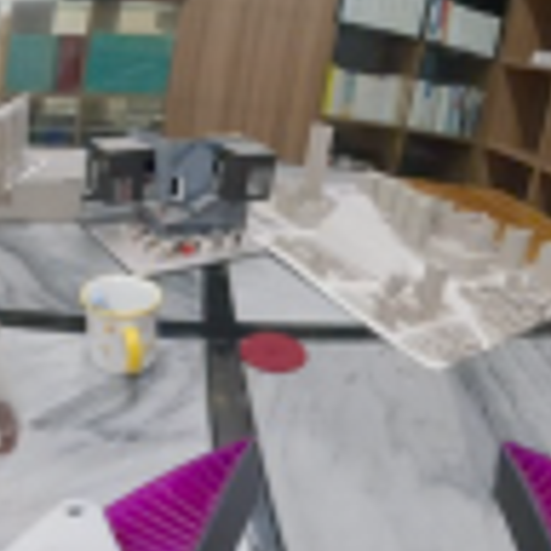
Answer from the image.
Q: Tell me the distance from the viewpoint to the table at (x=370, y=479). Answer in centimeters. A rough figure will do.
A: 47 centimeters
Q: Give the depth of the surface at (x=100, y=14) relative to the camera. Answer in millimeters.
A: 2073 millimeters
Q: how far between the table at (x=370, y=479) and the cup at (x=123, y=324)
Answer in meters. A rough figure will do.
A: 0.31 meters
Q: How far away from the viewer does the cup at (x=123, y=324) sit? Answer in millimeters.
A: 545 millimeters
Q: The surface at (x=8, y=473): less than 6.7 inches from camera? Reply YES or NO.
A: NO
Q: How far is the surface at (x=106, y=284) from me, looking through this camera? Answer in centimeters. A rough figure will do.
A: 60 centimeters
